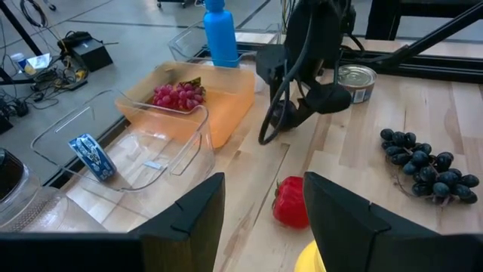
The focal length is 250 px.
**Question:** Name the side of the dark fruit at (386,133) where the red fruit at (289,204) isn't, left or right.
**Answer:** right

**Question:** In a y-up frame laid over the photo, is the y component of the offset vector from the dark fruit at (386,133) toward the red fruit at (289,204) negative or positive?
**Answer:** negative

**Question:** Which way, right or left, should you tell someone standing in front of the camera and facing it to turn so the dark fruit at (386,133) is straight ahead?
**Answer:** left

